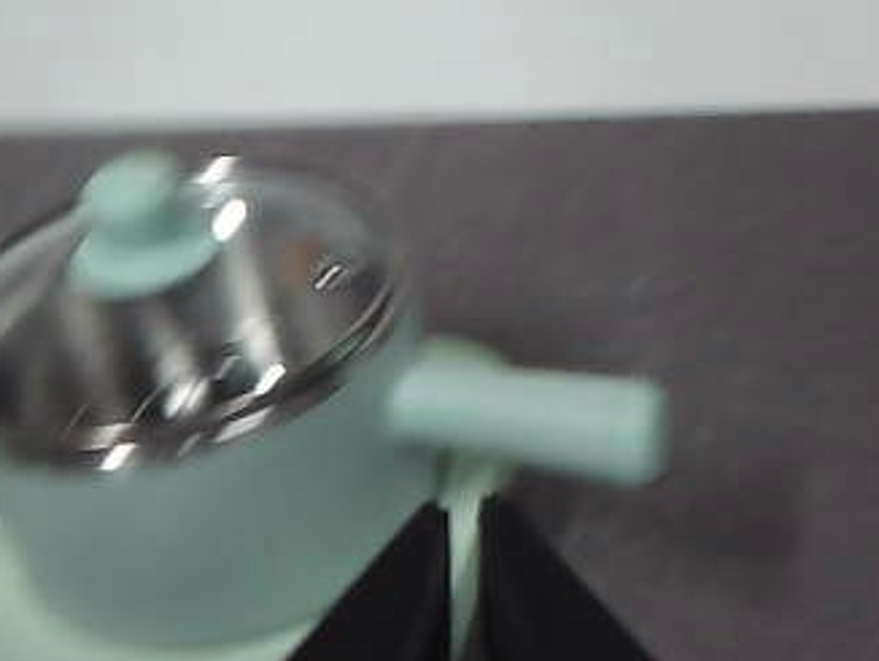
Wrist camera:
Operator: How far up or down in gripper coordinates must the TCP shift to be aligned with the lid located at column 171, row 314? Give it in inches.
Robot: Down by 3.3 inches
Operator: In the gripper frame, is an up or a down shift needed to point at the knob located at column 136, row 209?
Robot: Down
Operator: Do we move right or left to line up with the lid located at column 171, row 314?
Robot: Left
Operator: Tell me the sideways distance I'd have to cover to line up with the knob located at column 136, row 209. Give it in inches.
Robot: Left by 3.9 inches
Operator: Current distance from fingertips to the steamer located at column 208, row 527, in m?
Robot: Approx. 0.249 metres
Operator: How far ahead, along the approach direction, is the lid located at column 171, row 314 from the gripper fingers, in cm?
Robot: Approx. 24.4 centimetres
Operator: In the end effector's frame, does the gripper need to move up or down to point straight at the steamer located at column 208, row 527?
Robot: Down
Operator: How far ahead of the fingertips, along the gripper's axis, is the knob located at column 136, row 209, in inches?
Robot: Approx. 9.9 inches
